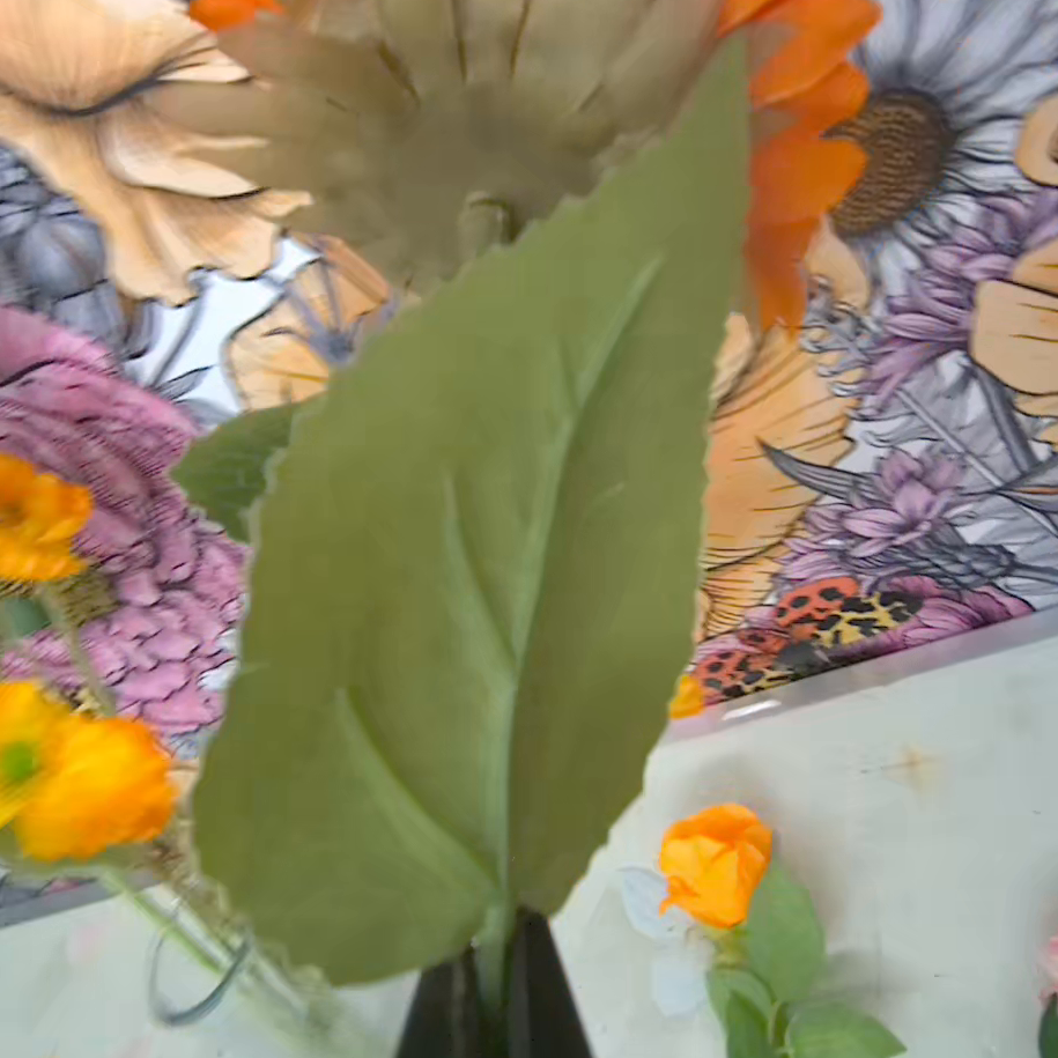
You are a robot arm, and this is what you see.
- Is the orange flower near (717,845)'s width under 8 cm? (yes/no)
- Yes.
- Camera-to-orange flower near (717,845) range? Measure in centimeters. No need to be exact. Use a full sentence.
- In camera coordinates, the orange flower near (717,845) has a depth of 43 cm.
